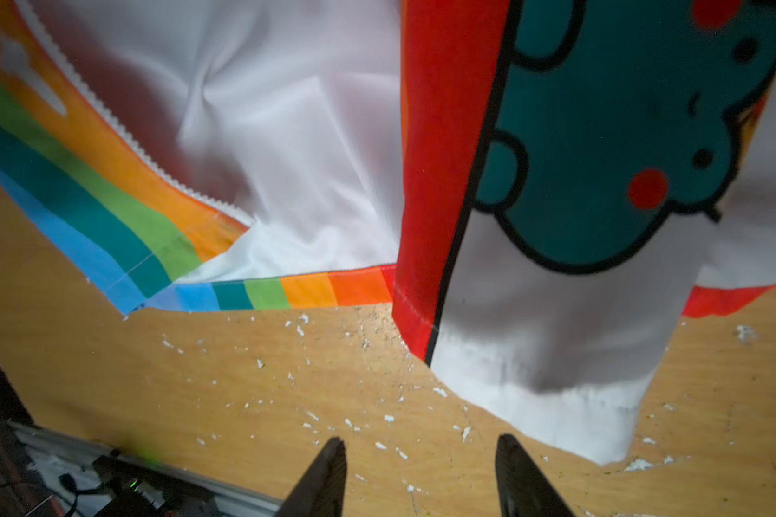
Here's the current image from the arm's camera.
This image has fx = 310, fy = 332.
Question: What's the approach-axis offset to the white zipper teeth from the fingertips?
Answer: ~3.5 inches

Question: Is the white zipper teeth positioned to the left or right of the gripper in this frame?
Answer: left

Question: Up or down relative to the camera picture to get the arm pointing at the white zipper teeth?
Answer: up

